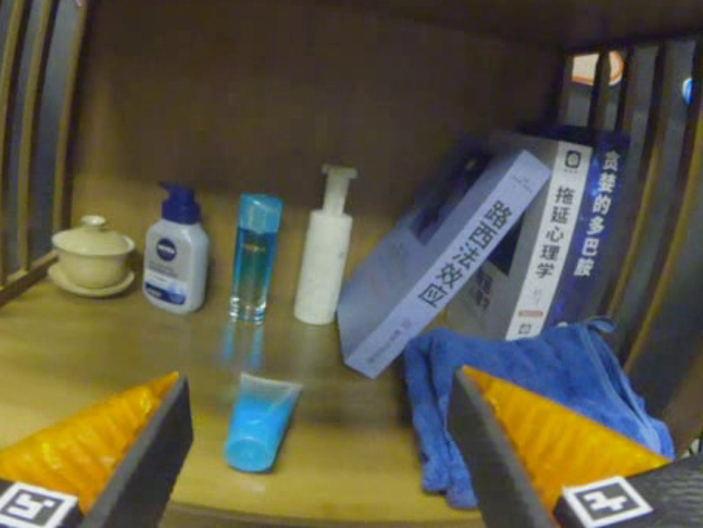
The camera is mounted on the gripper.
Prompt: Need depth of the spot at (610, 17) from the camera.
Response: Around 33.1 cm

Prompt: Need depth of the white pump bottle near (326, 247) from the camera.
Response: Around 50.4 cm

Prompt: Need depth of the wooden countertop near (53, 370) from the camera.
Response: Around 34.5 cm

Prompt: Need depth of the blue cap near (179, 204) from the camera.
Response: Around 45.6 cm

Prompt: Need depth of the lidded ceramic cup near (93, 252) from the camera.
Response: Around 44.9 cm

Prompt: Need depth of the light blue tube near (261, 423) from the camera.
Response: Around 30.2 cm

